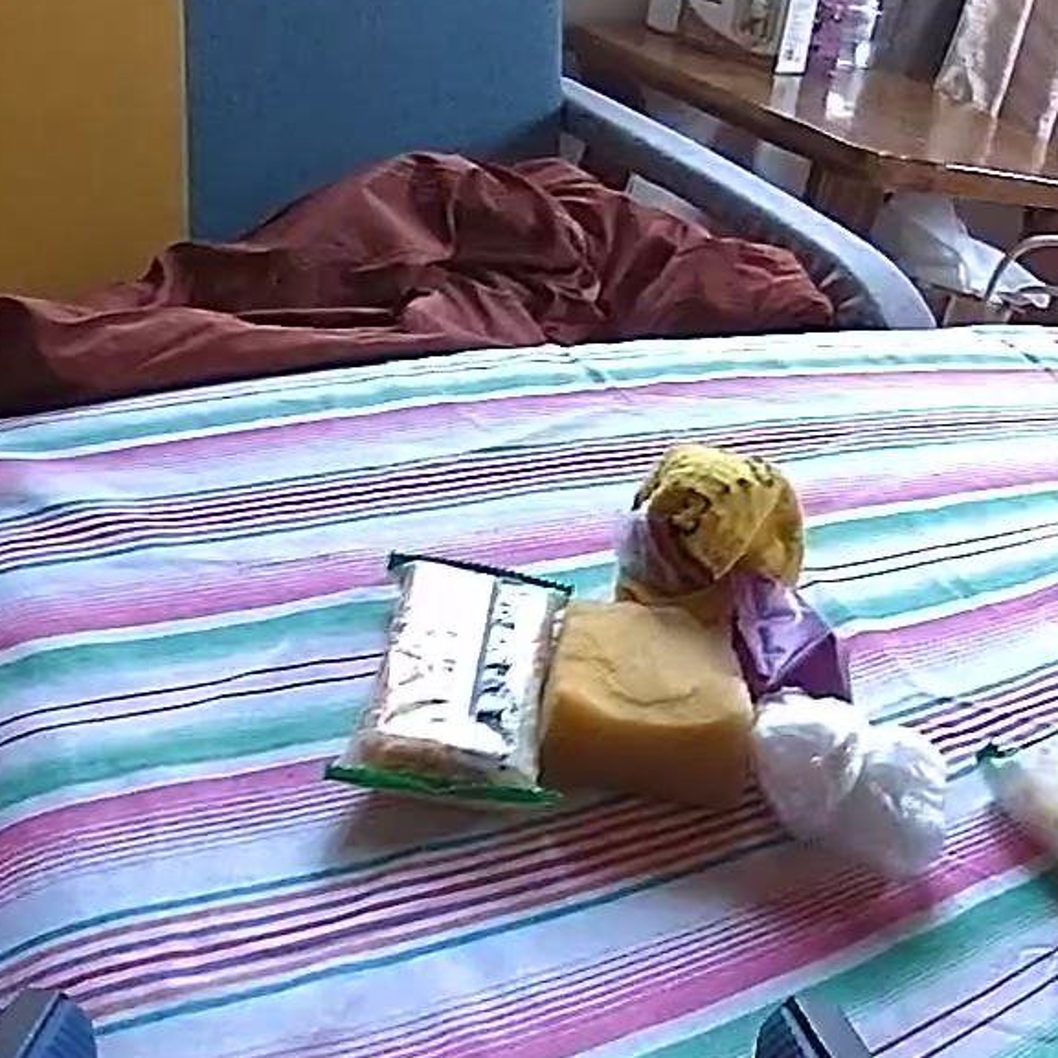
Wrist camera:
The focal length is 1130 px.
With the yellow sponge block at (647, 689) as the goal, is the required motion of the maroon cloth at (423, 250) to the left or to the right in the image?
right
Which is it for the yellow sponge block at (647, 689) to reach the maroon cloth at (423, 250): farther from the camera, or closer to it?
farther
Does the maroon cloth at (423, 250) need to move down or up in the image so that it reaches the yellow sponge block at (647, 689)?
down
